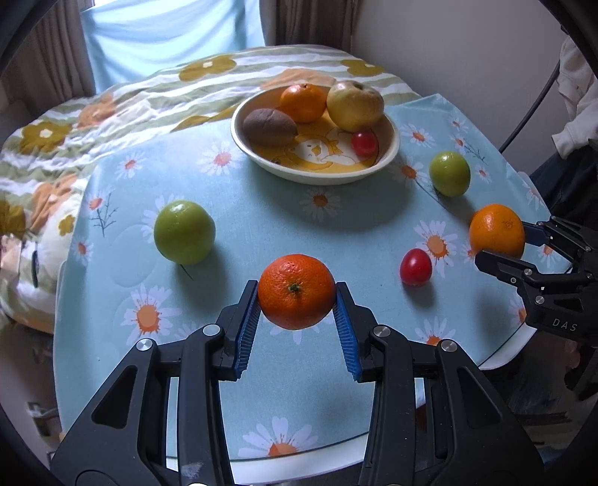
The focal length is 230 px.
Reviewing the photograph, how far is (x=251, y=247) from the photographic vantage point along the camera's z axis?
19.8 cm

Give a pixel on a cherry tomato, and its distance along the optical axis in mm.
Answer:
[364, 143], 236 mm

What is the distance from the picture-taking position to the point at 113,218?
0.205 meters

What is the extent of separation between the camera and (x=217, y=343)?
0.232 feet

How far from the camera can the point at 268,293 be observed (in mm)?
101

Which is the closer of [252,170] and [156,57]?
[252,170]

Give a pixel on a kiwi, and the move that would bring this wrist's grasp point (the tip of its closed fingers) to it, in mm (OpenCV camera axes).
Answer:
(269, 127), offset (-29, -142, 97)

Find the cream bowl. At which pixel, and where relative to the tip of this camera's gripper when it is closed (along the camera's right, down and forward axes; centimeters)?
(389, 150), offset (10.3, -12.3, 10.4)

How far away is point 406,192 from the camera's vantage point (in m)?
0.239

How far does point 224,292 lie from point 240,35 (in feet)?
5.090

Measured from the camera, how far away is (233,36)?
1016mm

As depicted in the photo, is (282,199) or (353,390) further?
(282,199)

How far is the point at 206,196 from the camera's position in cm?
22.4

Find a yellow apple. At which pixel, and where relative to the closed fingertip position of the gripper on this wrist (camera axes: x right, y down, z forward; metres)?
(355, 105), offset (0.065, -0.172, 0.095)

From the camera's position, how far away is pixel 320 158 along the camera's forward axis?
0.816ft

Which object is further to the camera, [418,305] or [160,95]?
[160,95]

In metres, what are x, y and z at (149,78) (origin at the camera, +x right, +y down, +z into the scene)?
(-0.687, -0.695, 0.728)

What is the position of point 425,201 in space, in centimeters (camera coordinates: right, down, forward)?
(14.6, -3.1, 23.5)

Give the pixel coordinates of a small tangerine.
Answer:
[296,291]

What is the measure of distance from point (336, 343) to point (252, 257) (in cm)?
10.0

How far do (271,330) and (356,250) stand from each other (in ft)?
0.328

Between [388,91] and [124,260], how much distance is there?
883mm
